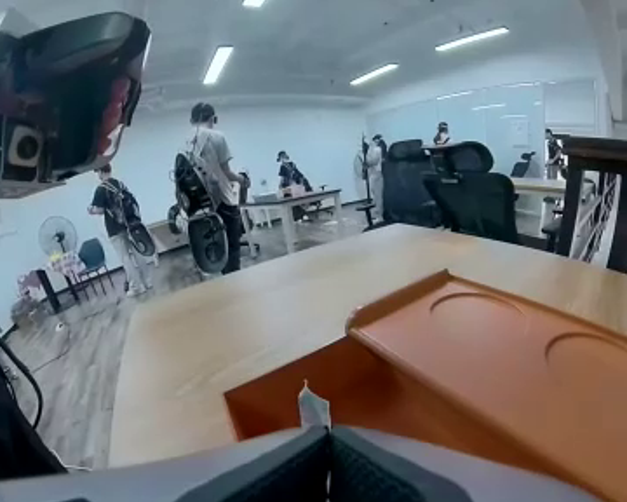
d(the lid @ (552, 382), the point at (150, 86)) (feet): 18.7
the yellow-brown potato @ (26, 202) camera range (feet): yellow-brown potato not visible
